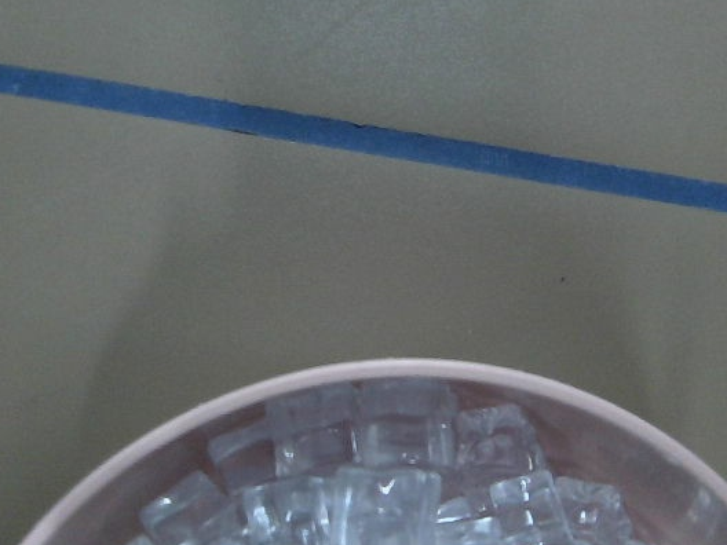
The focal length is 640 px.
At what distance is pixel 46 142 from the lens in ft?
0.722

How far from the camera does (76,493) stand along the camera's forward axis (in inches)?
5.02

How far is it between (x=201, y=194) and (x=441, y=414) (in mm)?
114

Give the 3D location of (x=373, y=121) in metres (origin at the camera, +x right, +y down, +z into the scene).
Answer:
(0.004, -0.053, 0.226)

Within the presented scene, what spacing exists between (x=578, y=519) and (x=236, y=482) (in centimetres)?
9.7

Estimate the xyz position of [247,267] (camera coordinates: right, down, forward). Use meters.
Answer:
(-0.041, -0.002, 0.226)

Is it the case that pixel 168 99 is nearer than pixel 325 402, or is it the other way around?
pixel 325 402

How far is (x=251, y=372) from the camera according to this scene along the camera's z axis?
0.227 meters

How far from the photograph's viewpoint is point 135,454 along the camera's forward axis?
12.8cm

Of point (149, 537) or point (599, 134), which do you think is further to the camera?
point (599, 134)

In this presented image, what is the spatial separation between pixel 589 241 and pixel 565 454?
0.279 ft

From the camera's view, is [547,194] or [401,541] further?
[547,194]

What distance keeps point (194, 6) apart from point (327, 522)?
17.4 cm

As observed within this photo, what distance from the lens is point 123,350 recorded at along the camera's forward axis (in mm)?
224

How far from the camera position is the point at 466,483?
6.92 inches

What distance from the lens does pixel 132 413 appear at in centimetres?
22.6

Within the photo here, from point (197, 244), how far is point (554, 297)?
0.425 ft

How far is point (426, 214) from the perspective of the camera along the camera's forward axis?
0.228 meters

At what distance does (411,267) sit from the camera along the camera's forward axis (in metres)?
0.229

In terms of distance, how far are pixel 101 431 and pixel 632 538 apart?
0.177m

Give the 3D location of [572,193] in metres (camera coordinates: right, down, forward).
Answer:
(0.075, -0.029, 0.231)
